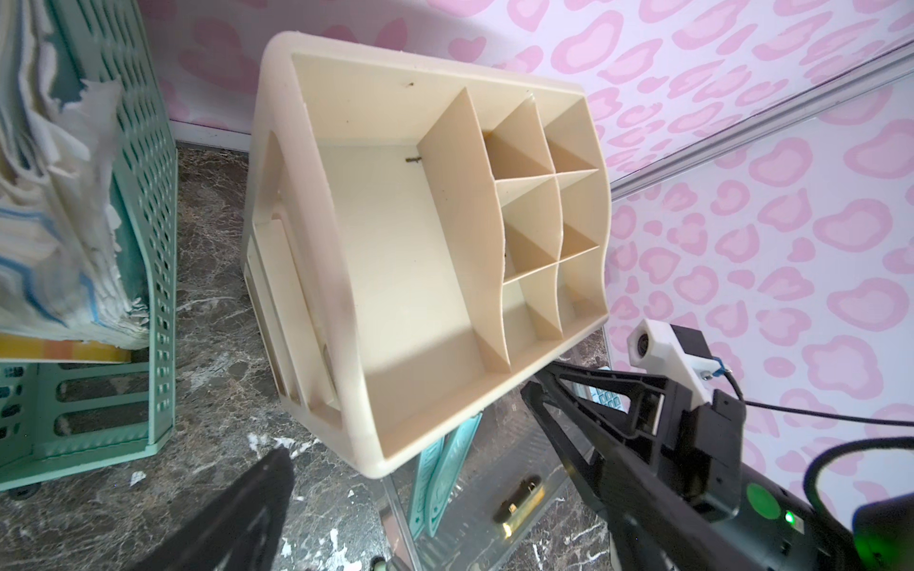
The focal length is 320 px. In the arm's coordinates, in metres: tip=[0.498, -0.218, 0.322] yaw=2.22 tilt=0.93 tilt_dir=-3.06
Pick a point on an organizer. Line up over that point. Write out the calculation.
Organizer: pixel (426, 236)
Where the gripper would land: (380, 442)
Error right in the image: about 0.033 m
Error up in the image: about 0.102 m
Image right, in the arm's axes = (cos(yaw), sin(yaw)) = (cos(2.22), sin(2.22)) = (-0.605, 0.797)
Image up, in the arm's axes = (-sin(yaw), cos(yaw)) = (-0.797, -0.605)
Move = error right * image right + error up * image up = 0.033 * (-0.605, 0.797) + 0.102 * (-0.797, -0.605) = (-0.101, -0.035) m
New position = tip + move = (0.498, -0.218) + (-0.101, -0.035) = (0.397, -0.253) m
Length of the move = sqrt((-0.101)^2 + (-0.035)^2) = 0.107 m
Lined up to begin with (within 0.02 m)? 0.107 >= 0.02, so no
